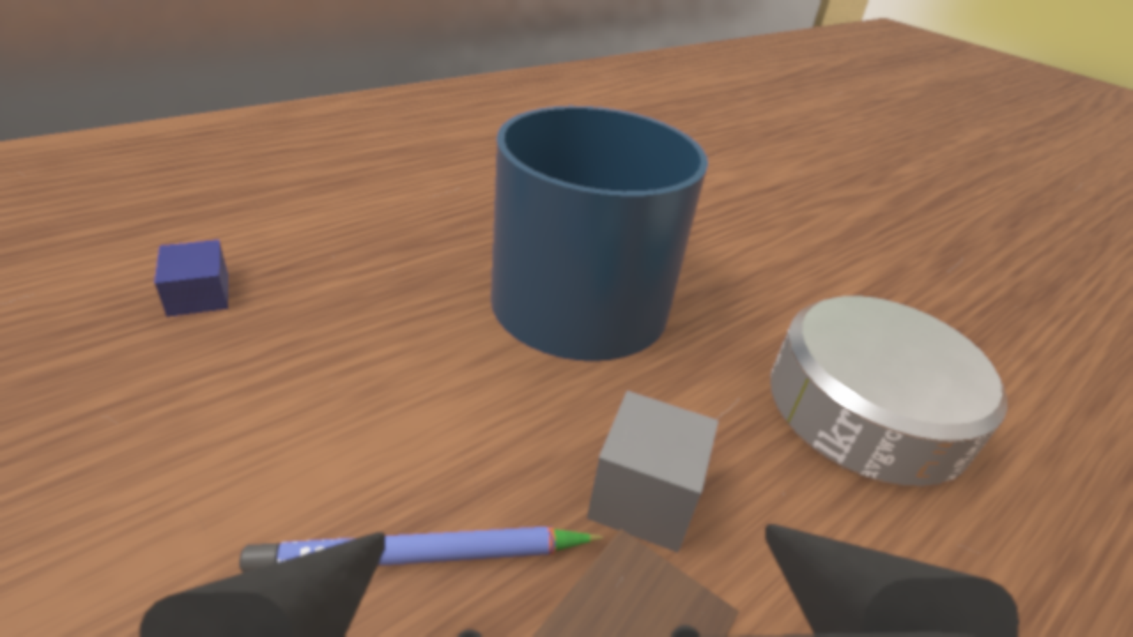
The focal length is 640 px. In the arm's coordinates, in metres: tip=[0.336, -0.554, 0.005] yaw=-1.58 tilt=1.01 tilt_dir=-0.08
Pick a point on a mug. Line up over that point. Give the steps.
Mug: at (590, 241)
Going straight down, the gripper lands at: (555, 635)
Error right in the image ≈ 0.007 m
Error up in the image ≈ 0.123 m
Image right, in the arm's axes = (cos(yaw), sin(yaw)) = (cos(-1.58), sin(-1.58)) = (-0.009, -1.000)
Image up, in the arm's axes = (-sin(yaw), cos(yaw)) = (1.000, -0.009)
Move = error right * image right + error up * image up = 0.007 * (-0.009, -1.000) + 0.123 * (1.000, -0.009) = (0.123, -0.008) m
Goal = tip + move = (0.336, -0.554) + (0.123, -0.008) = (0.459, -0.562) m
Distance to move = sqrt(0.123^2 + (-0.008)^2) = 0.123 m
Lined up before moving (within 0.02 m)? 0.123 >= 0.02, so no
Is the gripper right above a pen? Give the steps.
Pen: at (434, 545)
Going straight down, the gripper lands at: (555, 635)
Error right in the image ≈ -0.039 m
Error up in the image ≈ 0.023 m
Image right, in the arm's axes = (cos(yaw), sin(yaw)) = (cos(-1.58), sin(-1.58)) = (-0.009, -1.000)
Image up, in the arm's axes = (-sin(yaw), cos(yaw)) = (1.000, -0.009)
Move = error right * image right + error up * image up = -0.039 * (-0.009, -1.000) + 0.023 * (1.000, -0.009) = (0.023, 0.039) m
Goal = tip + move = (0.336, -0.554) + (0.023, 0.039) = (0.359, -0.515) m
Distance to move = sqrt(0.023^2 + 0.039^2) = 0.045 m
Lined up (within 0.02 m)? 0.045 >= 0.02, so no
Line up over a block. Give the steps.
Block: at (652, 471)
Going straight down, the gripper lands at: (555, 635)
Error right in the image ≈ 0.027 m
Error up in the image ≈ 0.036 m
Image right, in the arm's axes = (cos(yaw), sin(yaw)) = (cos(-1.58), sin(-1.58)) = (-0.009, -1.000)
Image up, in the arm's axes = (-sin(yaw), cos(yaw)) = (1.000, -0.009)
Move = error right * image right + error up * image up = 0.027 * (-0.009, -1.000) + 0.036 * (1.000, -0.009) = (0.036, -0.027) m
Goal = tip + move = (0.336, -0.554) + (0.036, -0.027) = (0.372, -0.581) m
Distance to move = sqrt(0.036^2 + (-0.027)^2) = 0.045 m
Lined up before moving (within 0.02 m)? 0.045 >= 0.02, so no
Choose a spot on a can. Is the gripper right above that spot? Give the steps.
Can: at (886, 390)
Going straight down, the gripper lands at: (555, 635)
Error right in the image ≈ 0.120 m
Error up in the image ≈ 0.080 m
Image right, in the arm's axes = (cos(yaw), sin(yaw)) = (cos(-1.58), sin(-1.58)) = (-0.009, -1.000)
Image up, in the arm's axes = (-sin(yaw), cos(yaw)) = (1.000, -0.009)
Move = error right * image right + error up * image up = 0.120 * (-0.009, -1.000) + 0.080 * (1.000, -0.009) = (0.079, -0.121) m
Goal = tip + move = (0.336, -0.554) + (0.079, -0.121) = (0.415, -0.675) m
Distance to move = sqrt(0.079^2 + (-0.121)^2) = 0.145 m
Lined up (within 0.02 m)? 0.145 >= 0.02, so no
